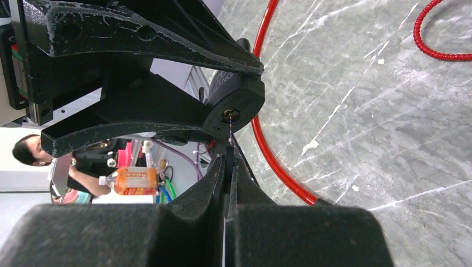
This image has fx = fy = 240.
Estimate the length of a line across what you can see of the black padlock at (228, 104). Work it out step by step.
True size ≈ 4.0 cm
Edges: (207, 101), (259, 110)
Size in the image = √((259 - 207)² + (110 - 101)²) = 53 px
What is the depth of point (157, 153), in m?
1.012
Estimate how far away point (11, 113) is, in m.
0.131
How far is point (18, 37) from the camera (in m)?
0.099
